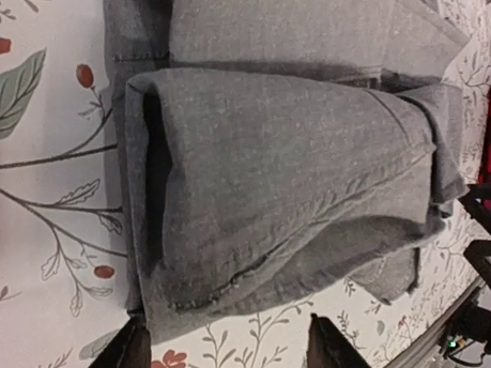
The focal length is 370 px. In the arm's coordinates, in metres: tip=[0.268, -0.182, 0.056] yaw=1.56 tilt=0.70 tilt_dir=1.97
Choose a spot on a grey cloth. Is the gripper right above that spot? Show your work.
Grey cloth: at (275, 184)
Spot straight below the gripper: (203, 312)
Error right in the image ≈ 0.029 m
Error up in the image ≈ 0.036 m
Image right, in the arm's axes = (cos(yaw), sin(yaw)) = (cos(1.56), sin(1.56)) = (0.011, 1.000)
Image up, in the arm's axes = (-sin(yaw), cos(yaw)) = (-1.000, 0.011)
Move = error right × image right + error up × image up = 0.029 × (0.011, 1.000) + 0.036 × (-1.000, 0.011) = (-0.036, 0.029) m
Goal = tip + move = (0.268, -0.182) + (-0.036, 0.029) = (0.232, -0.153) m
Distance to move = √((-0.036)² + 0.029²) = 0.046 m
Lined up (within 0.02 m)? 0.046 ≥ 0.02, so no
